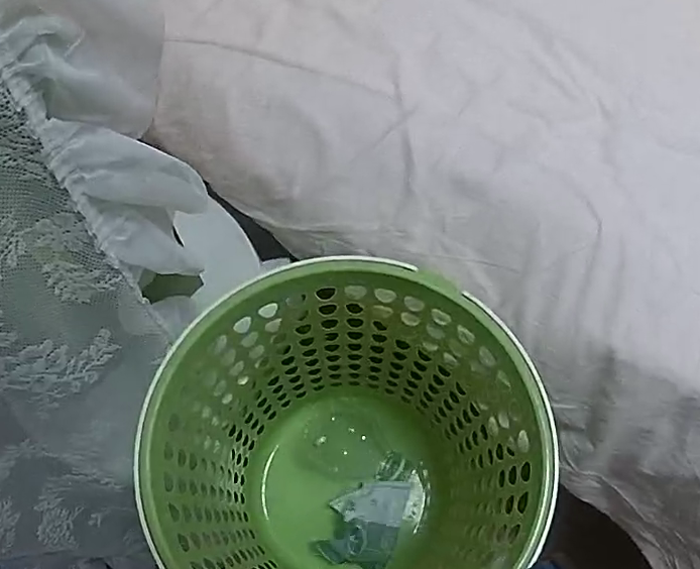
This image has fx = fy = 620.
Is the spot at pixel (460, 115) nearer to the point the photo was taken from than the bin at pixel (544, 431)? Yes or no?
No
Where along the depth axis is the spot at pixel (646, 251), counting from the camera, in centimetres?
Looks like 44.7 cm.
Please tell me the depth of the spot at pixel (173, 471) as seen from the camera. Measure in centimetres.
I'd say 39.8 cm.
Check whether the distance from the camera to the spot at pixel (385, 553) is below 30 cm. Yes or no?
No
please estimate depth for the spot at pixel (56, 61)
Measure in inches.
Its depth is about 9.9 in.
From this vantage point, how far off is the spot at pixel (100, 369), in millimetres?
Its depth is about 388 mm.
